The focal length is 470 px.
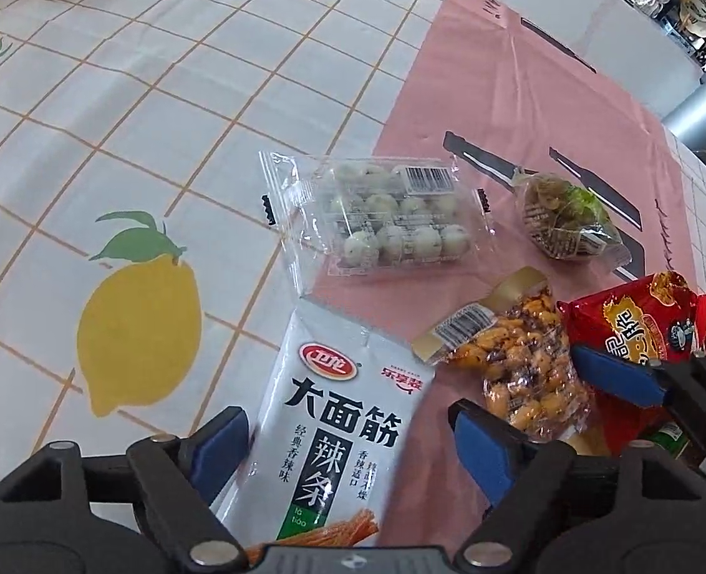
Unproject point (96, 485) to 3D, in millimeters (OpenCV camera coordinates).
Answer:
(-52, 40, 78)

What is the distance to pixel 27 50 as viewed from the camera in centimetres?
19.6

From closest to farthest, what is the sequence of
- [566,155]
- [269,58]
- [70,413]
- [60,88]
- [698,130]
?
[70,413] < [60,88] < [269,58] < [566,155] < [698,130]

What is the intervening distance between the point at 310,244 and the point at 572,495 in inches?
6.00

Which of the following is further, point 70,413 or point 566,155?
point 566,155

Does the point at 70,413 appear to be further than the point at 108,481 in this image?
Yes

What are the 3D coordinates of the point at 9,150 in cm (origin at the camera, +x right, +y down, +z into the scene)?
(-16.4, -6.7, 17.1)

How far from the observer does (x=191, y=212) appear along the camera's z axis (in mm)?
192

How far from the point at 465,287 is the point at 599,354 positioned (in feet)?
0.244

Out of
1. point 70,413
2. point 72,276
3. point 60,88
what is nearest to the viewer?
point 70,413

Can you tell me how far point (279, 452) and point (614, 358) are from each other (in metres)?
0.156

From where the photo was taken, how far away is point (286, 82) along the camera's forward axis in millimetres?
245

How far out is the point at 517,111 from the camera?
315 millimetres

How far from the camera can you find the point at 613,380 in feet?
0.628

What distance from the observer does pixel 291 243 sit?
202 millimetres

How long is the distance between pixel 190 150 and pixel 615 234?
8.62 inches

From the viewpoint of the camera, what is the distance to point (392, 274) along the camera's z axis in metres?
0.214

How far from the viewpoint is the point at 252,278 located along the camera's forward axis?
0.620 ft

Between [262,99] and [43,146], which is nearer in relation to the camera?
[43,146]

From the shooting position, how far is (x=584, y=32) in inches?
53.03

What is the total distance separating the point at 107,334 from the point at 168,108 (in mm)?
121

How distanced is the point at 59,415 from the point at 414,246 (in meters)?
0.164

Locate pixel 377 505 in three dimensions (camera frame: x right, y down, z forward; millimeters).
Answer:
(9, 82, 162)
